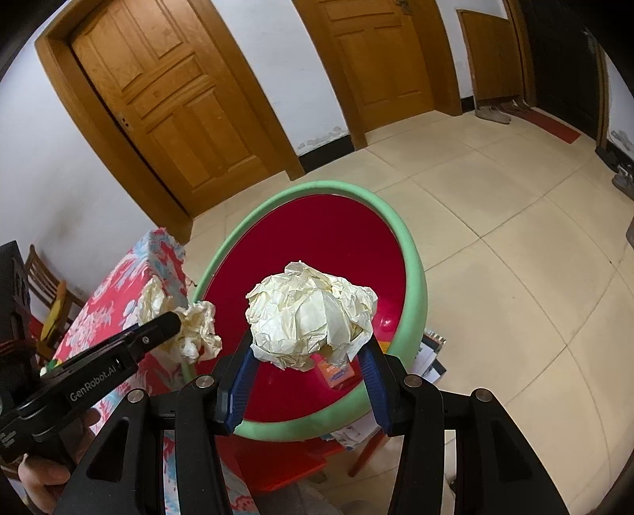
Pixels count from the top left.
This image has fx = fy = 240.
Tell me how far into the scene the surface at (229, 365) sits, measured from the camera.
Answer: Measured from the camera, the surface at (229, 365) is 0.087 metres away.
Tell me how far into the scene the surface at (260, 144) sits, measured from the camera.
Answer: Measured from the camera, the surface at (260, 144) is 1.407 metres away.
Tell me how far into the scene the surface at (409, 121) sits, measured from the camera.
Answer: Measured from the camera, the surface at (409, 121) is 1.441 metres away.
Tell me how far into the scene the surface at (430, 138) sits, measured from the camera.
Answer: Measured from the camera, the surface at (430, 138) is 1.227 metres away.
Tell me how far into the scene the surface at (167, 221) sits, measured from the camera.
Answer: Measured from the camera, the surface at (167, 221) is 1.377 metres away.
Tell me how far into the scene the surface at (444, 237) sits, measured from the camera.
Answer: Measured from the camera, the surface at (444, 237) is 0.801 metres away.
